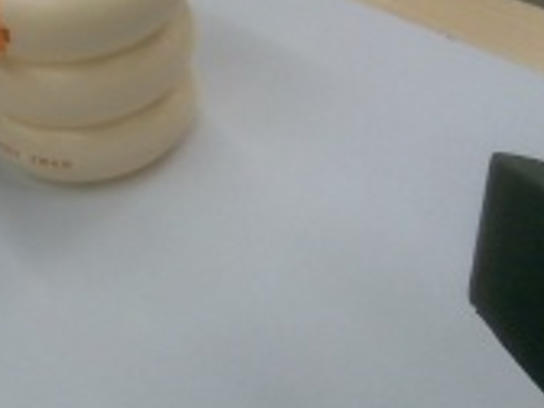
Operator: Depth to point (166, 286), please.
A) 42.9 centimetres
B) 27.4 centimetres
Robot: B) 27.4 centimetres
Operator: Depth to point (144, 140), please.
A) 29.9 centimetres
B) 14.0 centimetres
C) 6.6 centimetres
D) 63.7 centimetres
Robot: A) 29.9 centimetres
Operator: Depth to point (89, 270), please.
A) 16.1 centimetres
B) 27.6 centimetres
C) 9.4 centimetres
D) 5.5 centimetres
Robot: B) 27.6 centimetres
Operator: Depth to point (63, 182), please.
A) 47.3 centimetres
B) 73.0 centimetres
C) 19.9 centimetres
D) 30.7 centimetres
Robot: D) 30.7 centimetres
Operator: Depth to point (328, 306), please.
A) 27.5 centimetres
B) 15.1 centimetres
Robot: A) 27.5 centimetres
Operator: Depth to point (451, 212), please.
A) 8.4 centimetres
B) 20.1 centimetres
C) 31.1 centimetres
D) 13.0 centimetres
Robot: C) 31.1 centimetres
